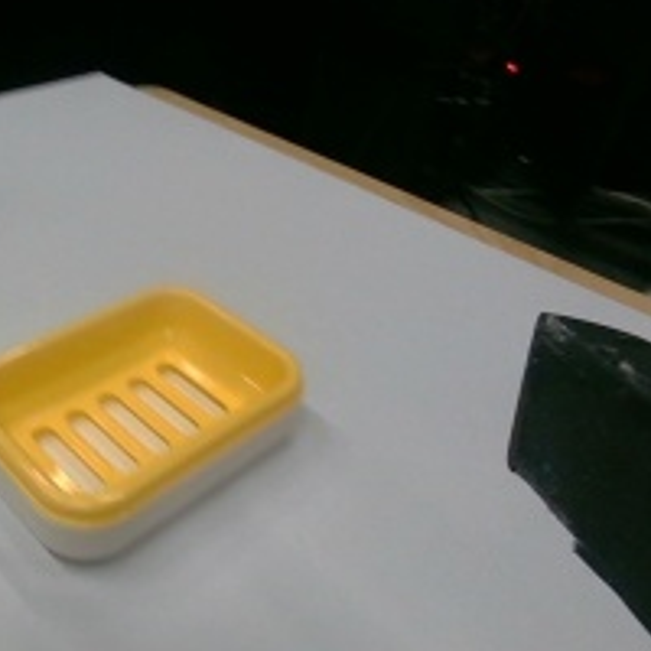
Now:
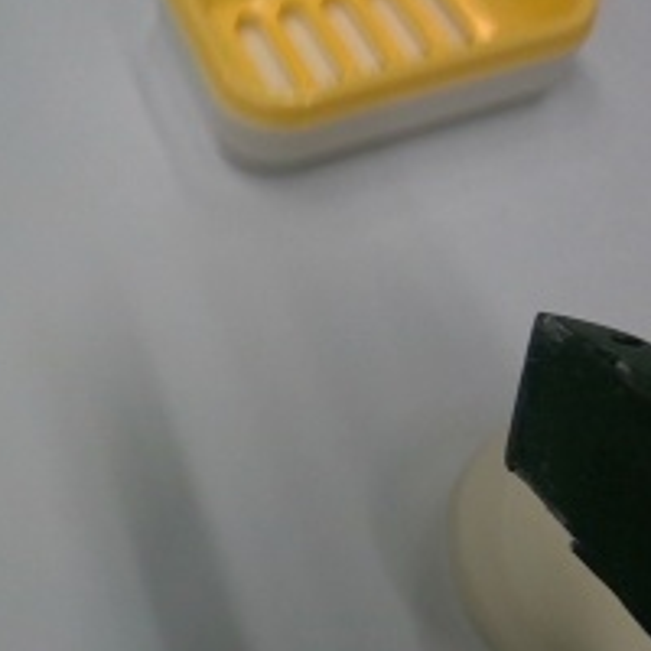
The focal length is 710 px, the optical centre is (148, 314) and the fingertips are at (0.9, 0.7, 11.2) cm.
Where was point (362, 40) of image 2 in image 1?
[145, 428]
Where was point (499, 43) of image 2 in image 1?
[251, 407]
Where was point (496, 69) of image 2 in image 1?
[256, 428]
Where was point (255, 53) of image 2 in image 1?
[60, 459]
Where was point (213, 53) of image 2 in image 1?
[23, 468]
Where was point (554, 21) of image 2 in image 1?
[281, 385]
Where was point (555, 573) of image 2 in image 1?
out of view
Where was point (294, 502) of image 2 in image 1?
out of view
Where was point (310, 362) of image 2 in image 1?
out of view
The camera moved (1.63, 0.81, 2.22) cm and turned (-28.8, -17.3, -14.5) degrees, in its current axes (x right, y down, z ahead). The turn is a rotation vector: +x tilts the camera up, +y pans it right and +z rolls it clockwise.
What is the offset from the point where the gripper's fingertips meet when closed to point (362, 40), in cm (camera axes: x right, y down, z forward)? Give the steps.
Match in image 1: (145, 428)
Lens distortion: small
Without the rotation = (145, 428) rotated by (28.8, 17.3, 14.5) degrees = (391, 83)
Shift in y = 83 - 40 = 43 px
Pixels from centre = 83 - 314 = -231 px
Depth = (focal length * move down - pixels from centre * move ahead) / shift = (710 * 0.81 - (-231) * 2.22) / 43 = (575.1 - (-512.82)) / 43 = 1087.92 / 43 = 25.3 cm
Right of the camera = (x - centre x) * depth / focal length = (362 - 148) * 25.3 / 710 = 7.6 cm
Down from the camera = (y - centre y) * depth / focal length = (40 - 314) * 25.3 / 710 = -9.8 cm
Offset = (right, down, depth) - fingertips = (7.6, -9.8, 25.3) - (0.9, 0.7, 11.2) = (6.7, -10.5, 14.1) cm
Between the fingers? no
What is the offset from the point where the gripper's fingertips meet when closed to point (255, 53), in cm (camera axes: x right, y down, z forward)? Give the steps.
Match in image 1: (60, 459)
Lens distortion: small
Without the rotation = (60, 459) rotated by (28.8, 17.3, 14.5) degrees = (292, 95)
Shift in y = 95 - 53 = 42 px
Pixels from centre = 95 - 314 = -219 px
Depth = (focal length * move down - pixels from centre * move ahead) / shift = (710 * 0.81 - (-219) * 2.22) / 42 = (575.1 - (-486.18)) / 42 = 1061.28 / 42 = 25.3 cm
Right of the camera = (x - centre x) * depth / focal length = (255 - 148) * 25.3 / 710 = 3.8 cm
Down from the camera = (y - centre y) * depth / focal length = (53 - 314) * 25.3 / 710 = -9.3 cm
Offset = (right, down, depth) - fingertips = (3.8, -9.3, 25.3) - (0.9, 0.7, 11.2) = (2.9, -10.0, 14.1) cm
Between the fingers? no
